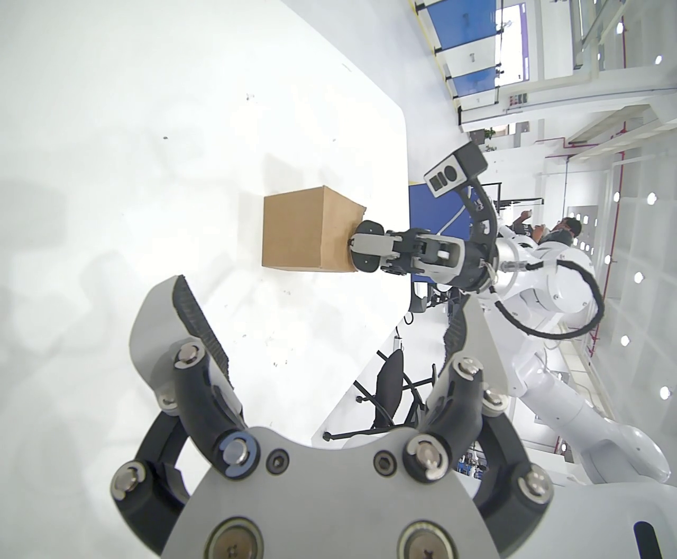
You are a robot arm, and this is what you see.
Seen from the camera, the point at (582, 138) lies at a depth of 5.32m.
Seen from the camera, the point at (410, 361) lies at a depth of 3.62m.
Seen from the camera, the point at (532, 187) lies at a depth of 5.80m.
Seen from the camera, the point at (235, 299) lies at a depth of 0.26m.
